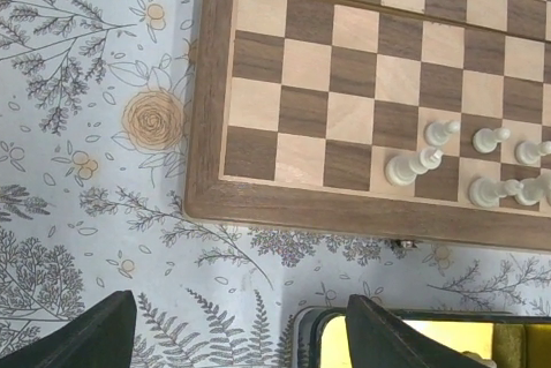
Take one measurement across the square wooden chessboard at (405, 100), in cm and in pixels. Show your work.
Physical size ≈ 14.7 cm
Endpoints: (391, 237), (414, 15)
Size in pixels = √((414 − 391)² + (237 − 15)²) = 223 px
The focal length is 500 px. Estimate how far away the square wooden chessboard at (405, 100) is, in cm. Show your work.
Depth = focal length × physical size ÷ size in pixels = 500 × 14.7 ÷ 223 = 33.0 cm
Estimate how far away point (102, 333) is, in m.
0.12
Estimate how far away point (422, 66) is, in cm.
32.2
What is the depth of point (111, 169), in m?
0.31
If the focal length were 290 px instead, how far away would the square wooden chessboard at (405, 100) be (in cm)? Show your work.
Depth = focal length × physical size ÷ size in pixels = 290 × 14.7 ÷ 223 = 19.1 cm
